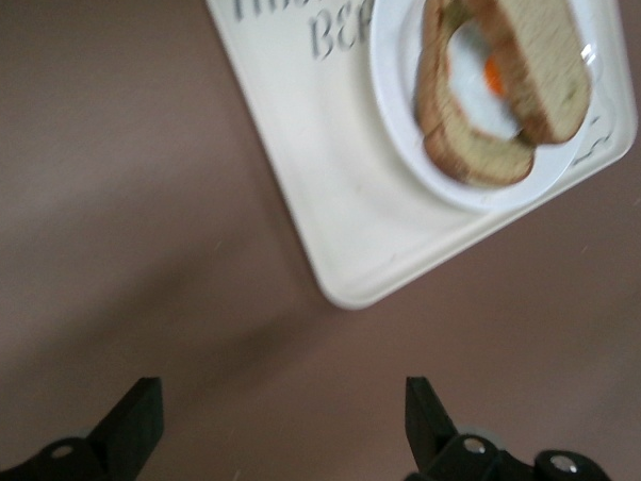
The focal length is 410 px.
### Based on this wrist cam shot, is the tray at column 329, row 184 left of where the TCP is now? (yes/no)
no

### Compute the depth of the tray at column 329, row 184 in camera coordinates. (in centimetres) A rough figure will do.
31

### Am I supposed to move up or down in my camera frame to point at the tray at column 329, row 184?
up

